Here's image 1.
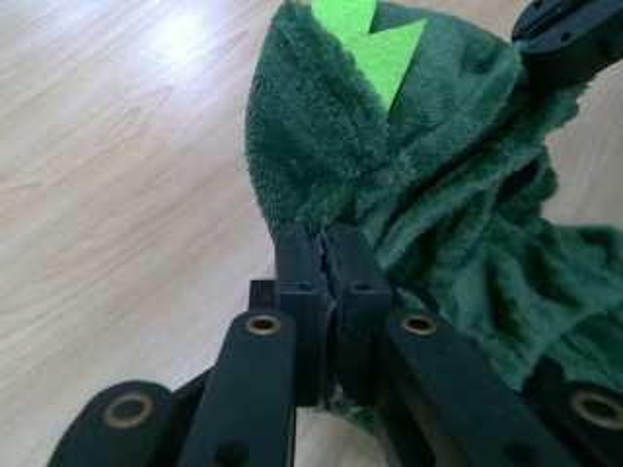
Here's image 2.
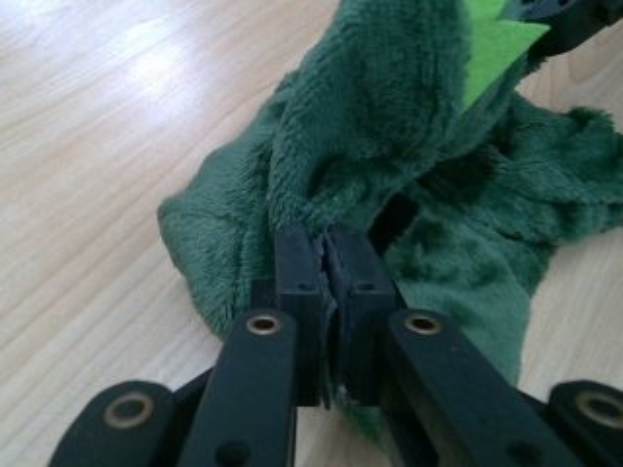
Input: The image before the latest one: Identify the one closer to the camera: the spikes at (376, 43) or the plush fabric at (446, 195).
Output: the spikes
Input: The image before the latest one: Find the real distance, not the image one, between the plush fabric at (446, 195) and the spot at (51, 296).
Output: 18.0cm
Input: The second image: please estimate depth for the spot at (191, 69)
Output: 22.7cm
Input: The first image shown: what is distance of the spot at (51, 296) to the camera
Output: 19.1cm
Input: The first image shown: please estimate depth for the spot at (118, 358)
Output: 18.0cm
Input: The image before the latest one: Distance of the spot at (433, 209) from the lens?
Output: 13.8cm
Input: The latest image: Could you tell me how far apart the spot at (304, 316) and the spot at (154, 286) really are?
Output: 9.9cm
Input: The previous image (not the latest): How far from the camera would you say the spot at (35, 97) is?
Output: 25.3cm
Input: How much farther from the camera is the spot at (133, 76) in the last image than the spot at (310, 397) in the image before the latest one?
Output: 14.1cm
